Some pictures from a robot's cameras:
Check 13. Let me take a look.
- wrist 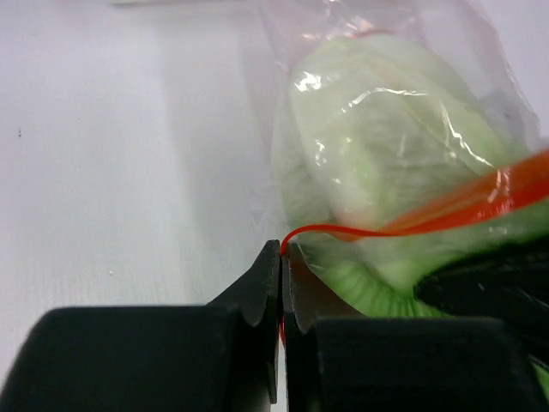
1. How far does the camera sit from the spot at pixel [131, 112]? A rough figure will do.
Approximately 24 cm.
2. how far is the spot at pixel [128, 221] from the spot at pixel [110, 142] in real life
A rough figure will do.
Approximately 6 cm.
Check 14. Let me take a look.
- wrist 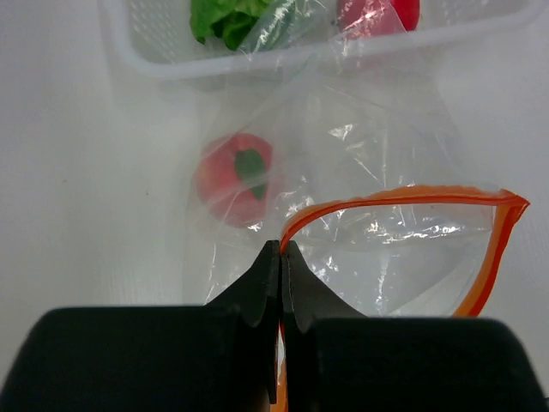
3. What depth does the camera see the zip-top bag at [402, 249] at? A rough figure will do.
Approximately 33 cm.
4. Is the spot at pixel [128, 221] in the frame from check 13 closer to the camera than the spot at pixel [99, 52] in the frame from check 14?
Yes.
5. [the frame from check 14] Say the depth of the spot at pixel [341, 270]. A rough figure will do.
Approximately 32 cm.
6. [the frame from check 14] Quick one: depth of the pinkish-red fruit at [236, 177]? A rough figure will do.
Approximately 34 cm.
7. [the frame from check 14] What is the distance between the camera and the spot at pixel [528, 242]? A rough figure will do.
Approximately 34 cm.
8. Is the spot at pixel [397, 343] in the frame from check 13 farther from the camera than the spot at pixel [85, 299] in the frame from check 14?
No.
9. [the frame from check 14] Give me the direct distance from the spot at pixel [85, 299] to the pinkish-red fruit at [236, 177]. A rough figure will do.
Approximately 19 cm.
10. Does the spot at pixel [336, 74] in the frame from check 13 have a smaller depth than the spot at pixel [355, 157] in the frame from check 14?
Yes.
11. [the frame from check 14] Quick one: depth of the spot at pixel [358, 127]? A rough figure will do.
Approximately 35 cm.
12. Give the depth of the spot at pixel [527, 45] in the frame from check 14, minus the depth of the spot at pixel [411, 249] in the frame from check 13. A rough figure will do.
21 cm.
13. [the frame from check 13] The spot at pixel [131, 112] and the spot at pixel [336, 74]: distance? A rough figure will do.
Approximately 15 cm.
